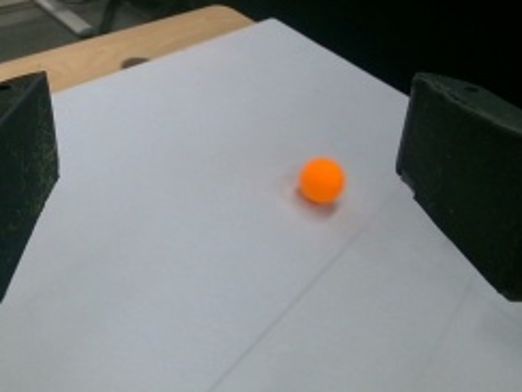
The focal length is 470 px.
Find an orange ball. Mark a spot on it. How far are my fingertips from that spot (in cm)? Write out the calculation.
Where the fingertips would meet: pixel (219, 121), depth ≈ 10.8 cm
Orange ball: pixel (324, 172), depth ≈ 40.3 cm
Ahead = object depth − fingertip depth = 40.3 − 10.8 = 29.5 cm
Right of the fingertips ≈ 10.4 cm
Down from the fingertips ≈ 3.1 cm
Distance = √(ahead² + right² + down²) = √(29.5² + 10.4² + 3.1²) = 31.4 cm
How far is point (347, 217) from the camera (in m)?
0.420
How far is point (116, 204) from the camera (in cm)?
37.4
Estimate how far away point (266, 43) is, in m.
0.657
